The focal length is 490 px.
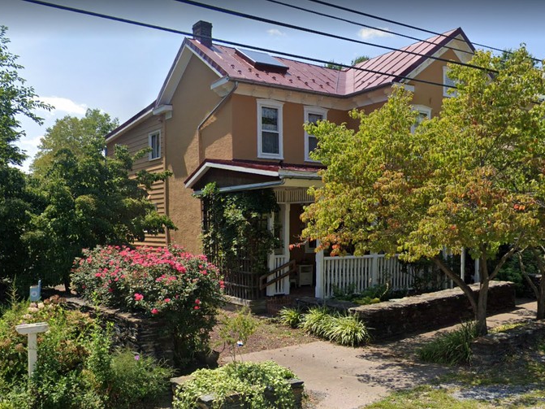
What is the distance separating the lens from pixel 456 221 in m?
7.14

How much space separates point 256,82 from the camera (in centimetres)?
1478

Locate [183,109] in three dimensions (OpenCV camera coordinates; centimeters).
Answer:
(-313, -337, 1768)

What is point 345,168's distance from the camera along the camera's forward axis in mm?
8482

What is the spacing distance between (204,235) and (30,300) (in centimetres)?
627

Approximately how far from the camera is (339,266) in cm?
1221

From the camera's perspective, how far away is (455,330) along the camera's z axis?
9176 mm

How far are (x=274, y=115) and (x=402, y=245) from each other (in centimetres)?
869

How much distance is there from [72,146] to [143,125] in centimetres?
2373

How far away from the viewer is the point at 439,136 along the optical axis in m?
8.20

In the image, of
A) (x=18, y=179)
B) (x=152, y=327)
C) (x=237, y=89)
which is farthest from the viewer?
(x=237, y=89)

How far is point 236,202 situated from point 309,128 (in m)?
4.19

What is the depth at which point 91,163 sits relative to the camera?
12758mm

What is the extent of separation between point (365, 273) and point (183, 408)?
26.4 ft

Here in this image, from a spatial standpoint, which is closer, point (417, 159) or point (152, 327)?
point (152, 327)

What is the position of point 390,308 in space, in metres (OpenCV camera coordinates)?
(2.39, 2.11, 9.95)

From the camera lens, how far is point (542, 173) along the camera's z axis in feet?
25.5

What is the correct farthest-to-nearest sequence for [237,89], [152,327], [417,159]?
[237,89] > [417,159] > [152,327]

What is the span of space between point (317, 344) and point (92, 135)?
35236 mm

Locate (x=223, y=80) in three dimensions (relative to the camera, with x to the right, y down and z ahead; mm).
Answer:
(-1431, -3661, 14641)

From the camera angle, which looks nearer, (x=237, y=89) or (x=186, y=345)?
(x=186, y=345)

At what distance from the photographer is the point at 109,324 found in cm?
673
